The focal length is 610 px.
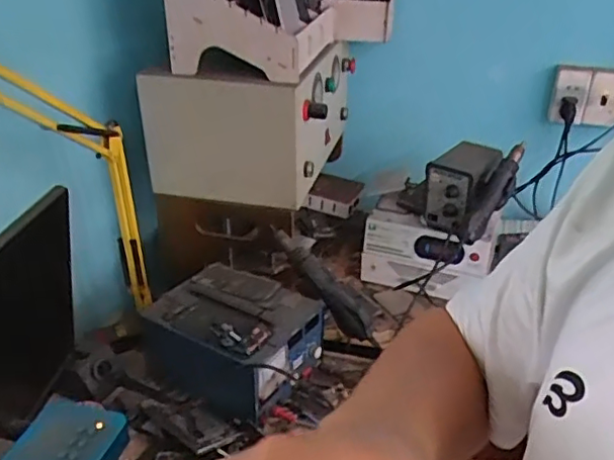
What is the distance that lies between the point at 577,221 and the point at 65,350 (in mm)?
894

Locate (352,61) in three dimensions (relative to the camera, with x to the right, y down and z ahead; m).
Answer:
(0.096, -0.356, 1.274)

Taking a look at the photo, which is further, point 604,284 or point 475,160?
point 475,160

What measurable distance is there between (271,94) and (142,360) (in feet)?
1.632

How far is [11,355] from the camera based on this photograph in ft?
3.110

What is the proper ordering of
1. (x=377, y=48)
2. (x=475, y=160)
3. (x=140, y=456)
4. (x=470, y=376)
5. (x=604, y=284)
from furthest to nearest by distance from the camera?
(x=377, y=48) > (x=475, y=160) > (x=140, y=456) > (x=470, y=376) > (x=604, y=284)

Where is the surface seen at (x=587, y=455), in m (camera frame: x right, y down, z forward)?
(0.110, 0.089, 0.233)

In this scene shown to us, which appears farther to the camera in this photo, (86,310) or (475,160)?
(86,310)

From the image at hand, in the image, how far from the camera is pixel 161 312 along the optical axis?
0.962 metres

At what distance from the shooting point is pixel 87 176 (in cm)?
97.7

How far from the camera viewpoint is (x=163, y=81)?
1070 mm

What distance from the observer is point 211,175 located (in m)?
1.361

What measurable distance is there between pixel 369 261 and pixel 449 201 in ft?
0.703

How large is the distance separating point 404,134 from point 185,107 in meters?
0.601

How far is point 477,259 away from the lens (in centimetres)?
113.3

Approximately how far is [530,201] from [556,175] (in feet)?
0.283

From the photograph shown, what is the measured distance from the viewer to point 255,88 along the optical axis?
3.283ft

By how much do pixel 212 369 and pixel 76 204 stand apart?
0.373 m

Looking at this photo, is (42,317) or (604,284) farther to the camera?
(42,317)

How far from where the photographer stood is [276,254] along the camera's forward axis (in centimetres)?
115.8

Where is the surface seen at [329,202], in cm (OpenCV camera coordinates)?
(5.0, -6.1, 134.5)

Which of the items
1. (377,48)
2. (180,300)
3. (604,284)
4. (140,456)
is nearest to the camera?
(604,284)

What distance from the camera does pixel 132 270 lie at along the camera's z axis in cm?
111.1
